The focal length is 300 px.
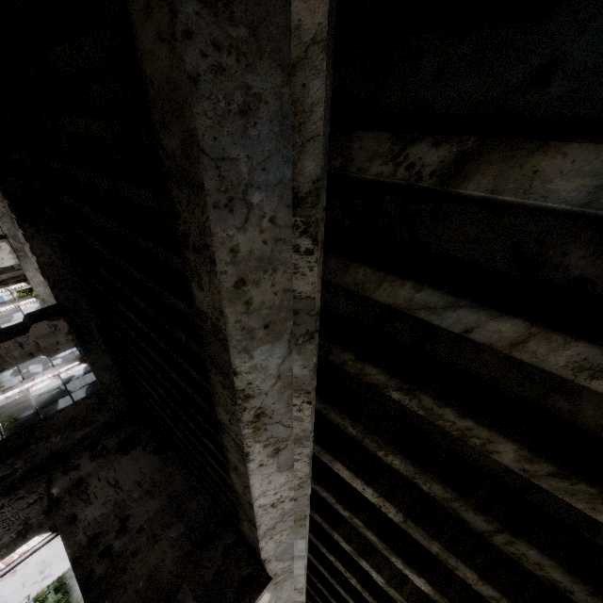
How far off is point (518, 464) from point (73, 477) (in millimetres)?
8628

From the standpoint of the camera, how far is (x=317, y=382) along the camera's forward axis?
6.94ft

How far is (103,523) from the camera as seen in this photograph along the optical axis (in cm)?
590

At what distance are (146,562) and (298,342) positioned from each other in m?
6.54

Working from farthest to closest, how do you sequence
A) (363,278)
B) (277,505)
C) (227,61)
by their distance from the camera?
(277,505) → (363,278) → (227,61)

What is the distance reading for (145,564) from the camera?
17.6ft

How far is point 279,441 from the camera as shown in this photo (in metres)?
1.88

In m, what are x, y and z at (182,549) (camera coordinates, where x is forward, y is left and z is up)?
(5.56, 2.20, -4.58)

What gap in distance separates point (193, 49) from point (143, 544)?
24.9 feet

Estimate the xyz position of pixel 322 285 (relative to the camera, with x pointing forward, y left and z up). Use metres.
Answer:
(1.83, -0.13, 0.09)

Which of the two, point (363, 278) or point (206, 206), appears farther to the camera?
point (363, 278)

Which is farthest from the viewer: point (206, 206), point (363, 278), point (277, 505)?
point (277, 505)

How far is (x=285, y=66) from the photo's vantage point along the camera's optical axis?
92 centimetres

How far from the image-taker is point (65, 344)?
20.4 ft

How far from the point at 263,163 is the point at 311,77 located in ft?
0.96

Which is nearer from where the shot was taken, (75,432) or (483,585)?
(483,585)

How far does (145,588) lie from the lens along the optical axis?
16.8 feet

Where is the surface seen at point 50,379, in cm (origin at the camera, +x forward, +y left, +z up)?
(923, 768, -238)

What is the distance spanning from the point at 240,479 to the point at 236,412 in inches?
30.7

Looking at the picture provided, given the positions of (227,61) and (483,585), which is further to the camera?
(483,585)

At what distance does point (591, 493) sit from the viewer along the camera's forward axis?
1086 mm

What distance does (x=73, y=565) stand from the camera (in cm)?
535

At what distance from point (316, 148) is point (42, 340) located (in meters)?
7.16
